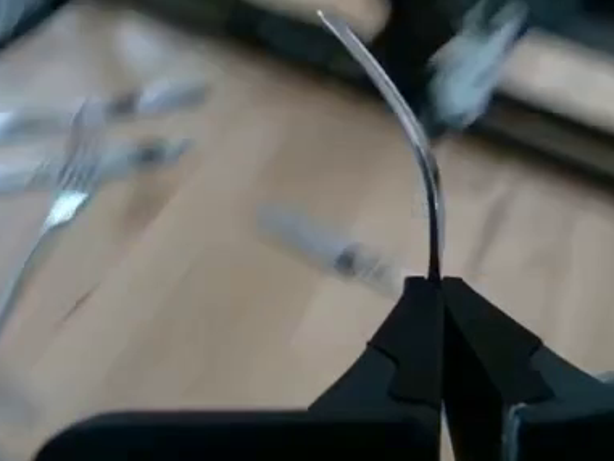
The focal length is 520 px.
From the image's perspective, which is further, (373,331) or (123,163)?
(123,163)

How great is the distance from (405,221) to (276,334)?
0.14 m

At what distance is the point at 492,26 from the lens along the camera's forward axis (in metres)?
0.54

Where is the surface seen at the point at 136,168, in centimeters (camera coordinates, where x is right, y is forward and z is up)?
(-14.0, 46.1, 5.2)

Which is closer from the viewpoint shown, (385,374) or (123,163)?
(385,374)

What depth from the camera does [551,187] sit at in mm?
458

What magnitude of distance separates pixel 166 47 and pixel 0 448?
14.93 inches

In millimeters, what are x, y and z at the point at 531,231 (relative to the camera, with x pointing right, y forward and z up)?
(193, 430, -1)

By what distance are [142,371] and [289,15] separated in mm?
392

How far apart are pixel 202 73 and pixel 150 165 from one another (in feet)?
0.40

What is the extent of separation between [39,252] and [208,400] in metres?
0.17

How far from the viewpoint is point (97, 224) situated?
1.411 feet

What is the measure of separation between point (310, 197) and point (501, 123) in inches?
7.88

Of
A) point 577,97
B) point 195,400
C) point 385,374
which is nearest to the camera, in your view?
point 385,374

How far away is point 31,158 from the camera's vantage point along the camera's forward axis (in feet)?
1.52

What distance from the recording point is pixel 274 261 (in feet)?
1.35

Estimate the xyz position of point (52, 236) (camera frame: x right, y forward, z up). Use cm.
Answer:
(-18.8, 42.3, -0.4)

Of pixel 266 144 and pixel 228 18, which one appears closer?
pixel 266 144

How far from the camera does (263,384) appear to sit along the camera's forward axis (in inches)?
14.17

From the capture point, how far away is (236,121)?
1.622 ft

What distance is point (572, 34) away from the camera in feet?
6.43

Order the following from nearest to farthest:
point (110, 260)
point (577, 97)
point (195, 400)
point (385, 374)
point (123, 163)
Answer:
1. point (385, 374)
2. point (195, 400)
3. point (110, 260)
4. point (123, 163)
5. point (577, 97)

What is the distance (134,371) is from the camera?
0.37m
